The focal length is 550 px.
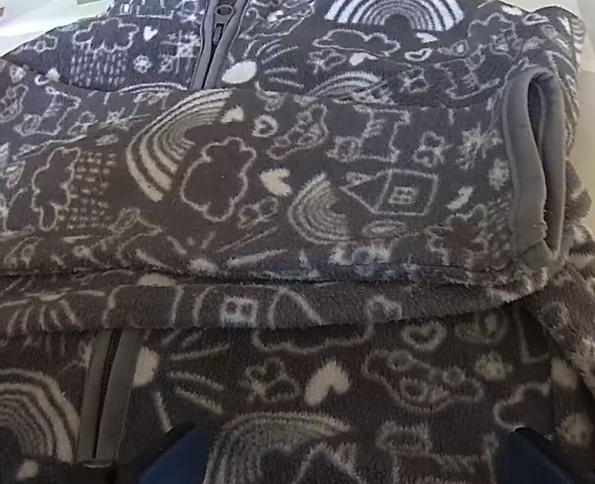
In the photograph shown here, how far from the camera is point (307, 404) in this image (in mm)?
164

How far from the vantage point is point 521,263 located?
158 mm

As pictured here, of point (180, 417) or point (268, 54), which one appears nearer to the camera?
point (180, 417)

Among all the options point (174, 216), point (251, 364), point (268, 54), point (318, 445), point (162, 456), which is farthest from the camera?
point (268, 54)

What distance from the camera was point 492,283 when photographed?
0.16m

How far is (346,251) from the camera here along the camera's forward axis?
172 millimetres

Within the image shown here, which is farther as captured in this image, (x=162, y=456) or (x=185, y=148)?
(x=185, y=148)

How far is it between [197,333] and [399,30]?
0.21 metres

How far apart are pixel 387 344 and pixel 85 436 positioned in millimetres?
104

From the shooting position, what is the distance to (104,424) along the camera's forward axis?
0.17 metres

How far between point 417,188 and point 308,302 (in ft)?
0.22

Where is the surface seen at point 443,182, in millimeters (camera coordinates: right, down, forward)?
(55, -23, 203)

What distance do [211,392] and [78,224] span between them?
0.314 ft

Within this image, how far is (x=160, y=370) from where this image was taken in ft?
0.57

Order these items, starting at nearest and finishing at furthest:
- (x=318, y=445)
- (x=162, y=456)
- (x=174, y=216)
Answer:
(x=162, y=456) → (x=318, y=445) → (x=174, y=216)

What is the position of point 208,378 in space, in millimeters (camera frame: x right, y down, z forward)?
(-29, 43, 172)

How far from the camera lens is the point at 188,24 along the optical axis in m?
0.30

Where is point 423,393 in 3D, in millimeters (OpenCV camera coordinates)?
(38, 45, 159)

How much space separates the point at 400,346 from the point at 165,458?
0.09m

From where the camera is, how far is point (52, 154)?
238 millimetres

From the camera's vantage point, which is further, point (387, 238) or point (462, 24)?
point (462, 24)

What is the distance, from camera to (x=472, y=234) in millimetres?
167

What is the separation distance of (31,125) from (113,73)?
56mm
